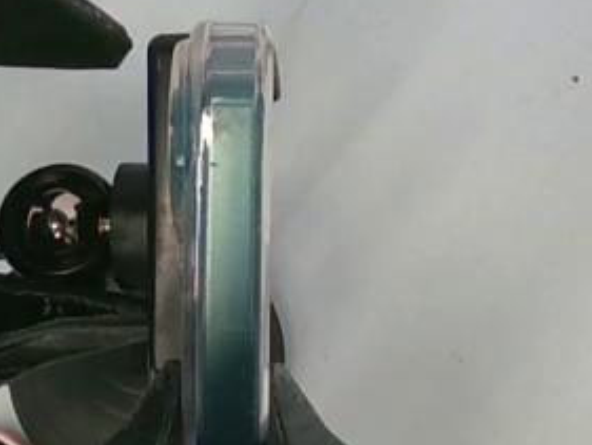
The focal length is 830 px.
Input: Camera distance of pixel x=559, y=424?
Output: Depth: 0.342 m.
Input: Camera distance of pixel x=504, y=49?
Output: Depth: 0.395 m.
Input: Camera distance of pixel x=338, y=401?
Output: Depth: 0.342 m.
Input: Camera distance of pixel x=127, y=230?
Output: Depth: 0.179 m.
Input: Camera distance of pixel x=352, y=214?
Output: Depth: 0.368 m.
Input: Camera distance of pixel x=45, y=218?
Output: Depth: 0.180 m.
